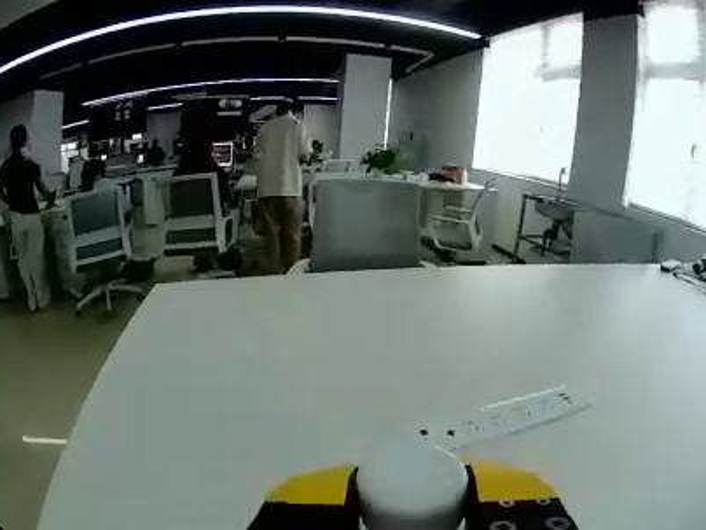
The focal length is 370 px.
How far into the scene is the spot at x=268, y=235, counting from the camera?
270.1 centimeters

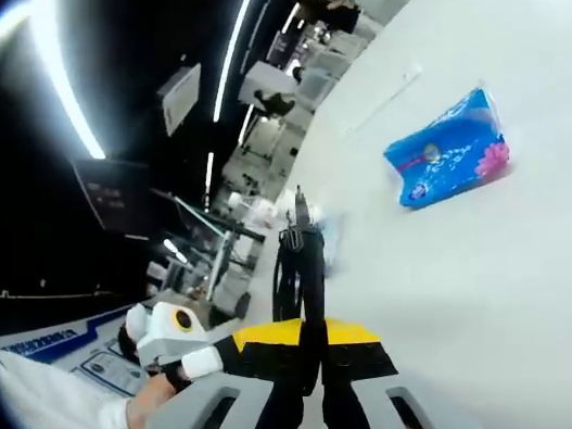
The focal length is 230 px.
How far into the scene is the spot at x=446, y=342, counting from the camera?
11.2 centimeters

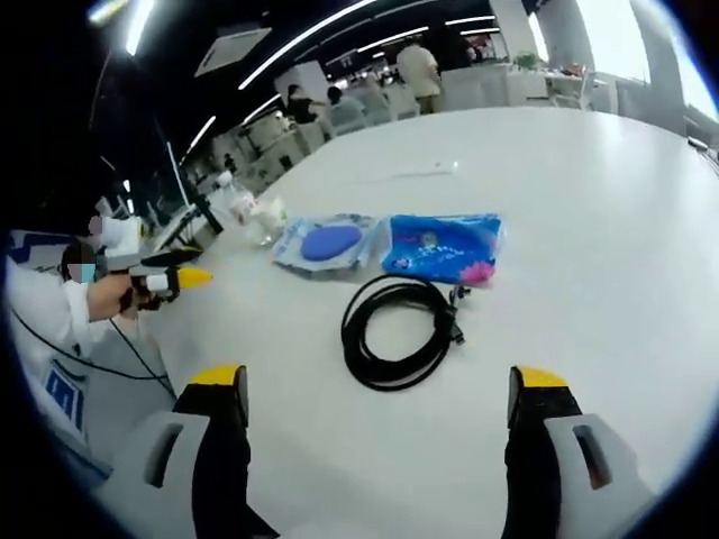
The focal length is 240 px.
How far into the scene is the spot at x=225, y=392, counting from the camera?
7.2 centimeters

